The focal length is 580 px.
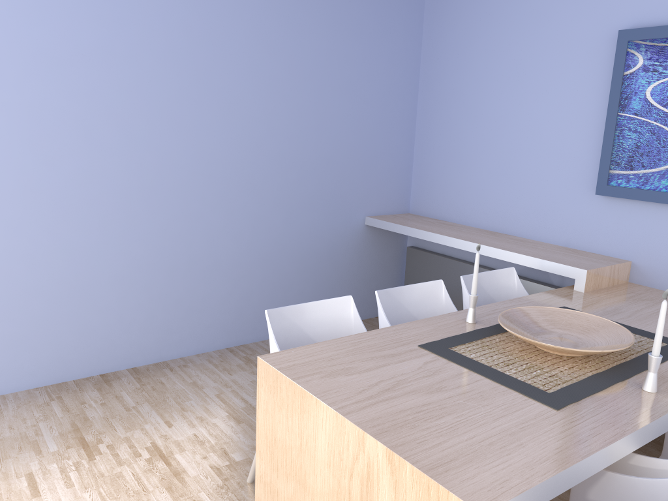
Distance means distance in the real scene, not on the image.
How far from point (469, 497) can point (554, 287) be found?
2.58 metres

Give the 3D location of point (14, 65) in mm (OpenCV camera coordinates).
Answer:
(-1596, -922, 2885)

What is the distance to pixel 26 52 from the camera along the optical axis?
2906mm

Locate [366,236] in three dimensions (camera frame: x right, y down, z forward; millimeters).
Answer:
(256, -109, 4491)

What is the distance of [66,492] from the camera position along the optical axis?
7.79ft

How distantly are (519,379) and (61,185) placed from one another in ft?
8.31

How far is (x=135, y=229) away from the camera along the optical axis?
3410 millimetres

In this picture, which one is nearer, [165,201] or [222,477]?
[222,477]

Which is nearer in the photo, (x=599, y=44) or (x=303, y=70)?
(x=599, y=44)

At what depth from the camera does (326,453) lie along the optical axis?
1733 mm

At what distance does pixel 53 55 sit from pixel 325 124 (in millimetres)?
1756

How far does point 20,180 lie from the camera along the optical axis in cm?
300

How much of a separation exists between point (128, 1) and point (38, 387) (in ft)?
7.21

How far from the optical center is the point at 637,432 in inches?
64.9

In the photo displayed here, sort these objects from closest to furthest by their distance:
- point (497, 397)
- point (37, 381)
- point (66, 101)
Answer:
point (497, 397) < point (66, 101) < point (37, 381)

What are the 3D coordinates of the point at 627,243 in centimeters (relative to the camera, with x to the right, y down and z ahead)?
(167, -4, 329)

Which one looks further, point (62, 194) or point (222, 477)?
point (62, 194)

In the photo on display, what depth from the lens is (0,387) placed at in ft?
10.3

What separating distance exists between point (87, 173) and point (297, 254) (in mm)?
1516

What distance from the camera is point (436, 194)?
4.45 meters

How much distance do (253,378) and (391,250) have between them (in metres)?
1.69

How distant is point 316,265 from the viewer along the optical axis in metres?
4.26

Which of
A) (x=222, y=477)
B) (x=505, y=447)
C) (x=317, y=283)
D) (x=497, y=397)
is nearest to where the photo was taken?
(x=505, y=447)
